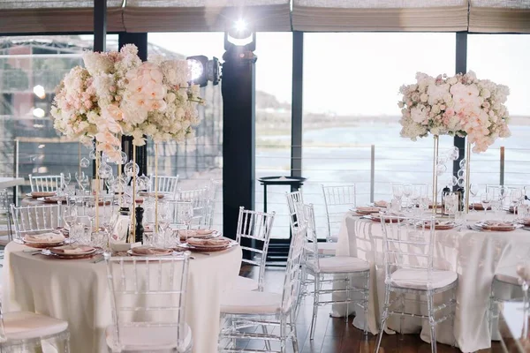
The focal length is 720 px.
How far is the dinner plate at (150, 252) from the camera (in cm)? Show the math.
Opposite edges: (128, 251), (172, 252)
Physical span ≈ 23.6 cm
Span in the image = √((172 - 128)² + (252 - 251)²) = 44 px
Distance from the camera = focal length × physical span / span in the image = 720 × 23.6 / 44 = 386.2 cm
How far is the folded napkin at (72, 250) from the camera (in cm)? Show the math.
Opposite edges: (50, 250), (95, 249)
Physical span ≈ 24.6 cm
Span in the image = √((95 - 50)² + (250 - 249)²) = 45 px
Distance from the camera = focal length × physical span / span in the image = 720 × 24.6 / 45 = 393.6 cm
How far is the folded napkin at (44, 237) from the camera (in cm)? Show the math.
Opposite edges: (23, 237), (65, 237)
Physical span ≈ 24.7 cm
Span in the image = 65 - 23 = 42 px
Distance from the camera = focal length × physical span / span in the image = 720 × 24.7 / 42 = 423.4 cm
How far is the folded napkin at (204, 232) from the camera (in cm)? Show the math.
Opposite edges: (196, 231), (214, 231)
Physical span ≈ 11.6 cm
Span in the image = 214 - 196 = 18 px
Distance from the camera = focal length × physical span / span in the image = 720 × 11.6 / 18 = 464.0 cm
